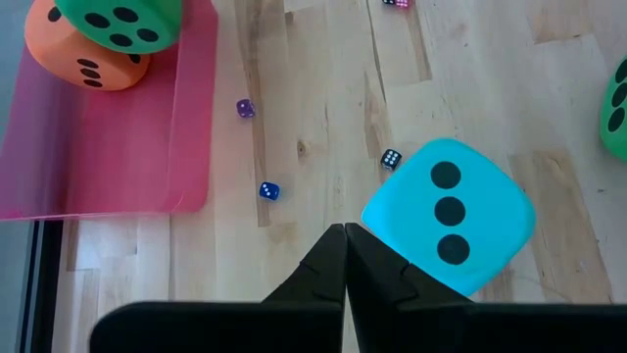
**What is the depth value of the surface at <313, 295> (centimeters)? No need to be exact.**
6 cm

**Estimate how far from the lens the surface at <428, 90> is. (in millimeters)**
281 mm

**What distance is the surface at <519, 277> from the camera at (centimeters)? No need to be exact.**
23 cm

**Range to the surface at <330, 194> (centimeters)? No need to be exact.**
28 cm

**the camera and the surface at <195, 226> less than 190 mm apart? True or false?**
false

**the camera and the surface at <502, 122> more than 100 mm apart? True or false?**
true

